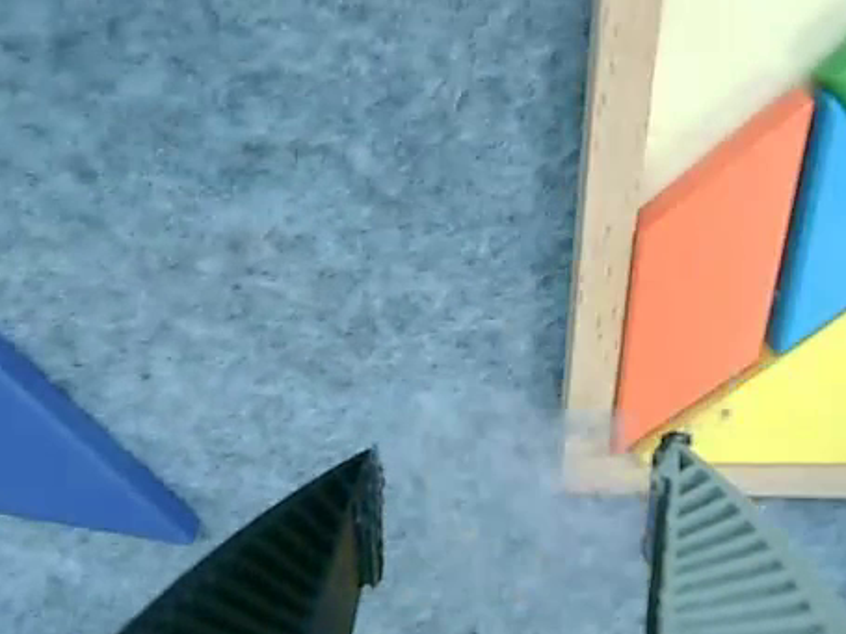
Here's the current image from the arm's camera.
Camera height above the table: 15.0 centimetres
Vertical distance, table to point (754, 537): 6.9 centimetres
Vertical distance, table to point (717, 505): 6.2 centimetres
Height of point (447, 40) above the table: 0.0 centimetres
